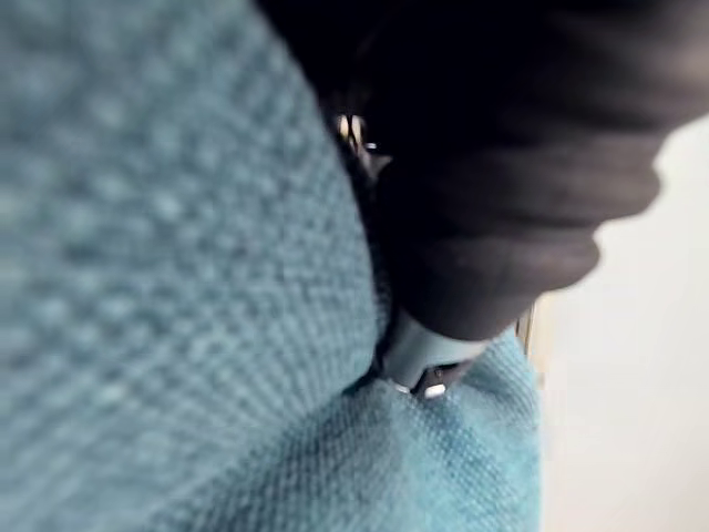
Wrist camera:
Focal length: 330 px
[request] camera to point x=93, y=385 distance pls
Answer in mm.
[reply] Looks like 41 mm.
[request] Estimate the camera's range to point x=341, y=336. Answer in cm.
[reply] Its depth is about 6.8 cm.
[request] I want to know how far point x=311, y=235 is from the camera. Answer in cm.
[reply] It's roughly 5.8 cm from the lens.
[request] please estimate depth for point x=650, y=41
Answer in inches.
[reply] Depth: 1.5 in.
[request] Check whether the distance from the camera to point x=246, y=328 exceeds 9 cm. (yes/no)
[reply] No.
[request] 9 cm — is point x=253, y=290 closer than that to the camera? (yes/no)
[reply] Yes.
